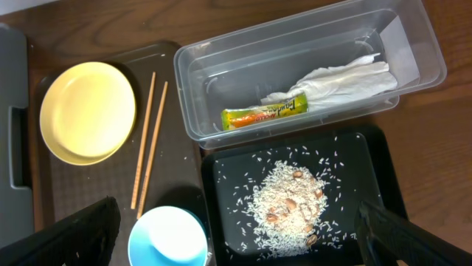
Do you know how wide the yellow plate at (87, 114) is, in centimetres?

Looks like 18.5 cm.

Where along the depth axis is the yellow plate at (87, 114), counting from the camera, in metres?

I'd estimate 0.439 m.

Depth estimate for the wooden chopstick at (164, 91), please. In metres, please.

About 0.422 m.

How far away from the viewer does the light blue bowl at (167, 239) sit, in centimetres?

38.0 cm.

